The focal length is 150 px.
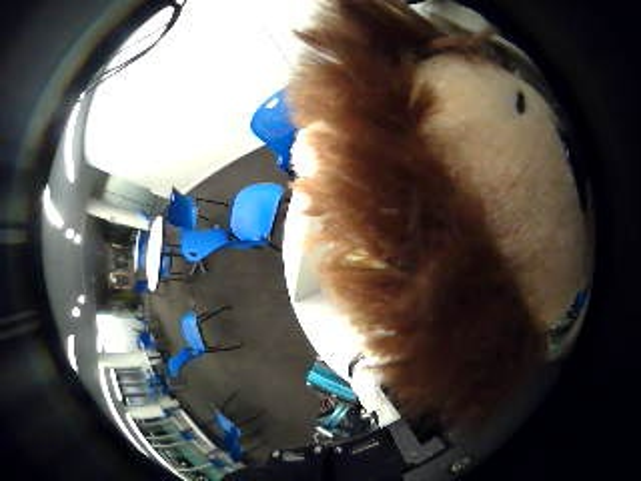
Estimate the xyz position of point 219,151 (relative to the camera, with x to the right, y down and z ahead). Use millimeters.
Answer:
(-1547, -1355, 1908)

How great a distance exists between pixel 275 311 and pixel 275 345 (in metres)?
0.36

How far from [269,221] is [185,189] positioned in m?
3.31

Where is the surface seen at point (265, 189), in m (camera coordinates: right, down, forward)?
(-0.368, -0.338, 1.006)

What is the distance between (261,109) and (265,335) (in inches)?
74.05

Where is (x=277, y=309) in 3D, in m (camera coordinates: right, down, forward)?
(-0.387, 0.693, 1.343)

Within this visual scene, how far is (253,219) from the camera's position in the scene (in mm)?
983

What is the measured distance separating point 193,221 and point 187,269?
4.775 feet

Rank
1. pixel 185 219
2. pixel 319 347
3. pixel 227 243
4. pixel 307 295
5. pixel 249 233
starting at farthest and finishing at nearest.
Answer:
pixel 185 219
pixel 249 233
pixel 227 243
pixel 319 347
pixel 307 295

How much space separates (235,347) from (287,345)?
0.64m

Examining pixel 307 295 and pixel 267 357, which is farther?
pixel 267 357

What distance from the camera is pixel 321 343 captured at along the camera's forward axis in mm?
390

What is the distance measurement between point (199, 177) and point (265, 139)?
104.73 inches

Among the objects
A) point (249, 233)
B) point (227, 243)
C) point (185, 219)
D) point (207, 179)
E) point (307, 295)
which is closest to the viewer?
point (307, 295)

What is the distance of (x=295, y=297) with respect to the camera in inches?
11.22

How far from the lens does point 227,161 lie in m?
2.15

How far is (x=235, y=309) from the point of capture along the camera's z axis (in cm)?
152.8

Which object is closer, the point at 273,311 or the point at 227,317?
the point at 273,311

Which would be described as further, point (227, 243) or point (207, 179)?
point (207, 179)

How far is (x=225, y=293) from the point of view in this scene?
163.4 centimetres

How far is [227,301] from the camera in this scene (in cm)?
159.8

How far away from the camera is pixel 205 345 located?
1.06m

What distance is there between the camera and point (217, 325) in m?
1.60
